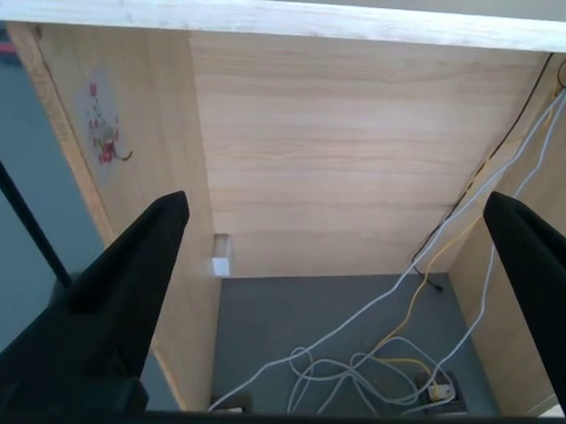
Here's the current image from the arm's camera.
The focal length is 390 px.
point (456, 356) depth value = 1.080m
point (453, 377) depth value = 1.042m
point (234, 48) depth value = 0.709m
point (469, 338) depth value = 1.113m
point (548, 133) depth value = 0.805m
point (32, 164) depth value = 1.513m
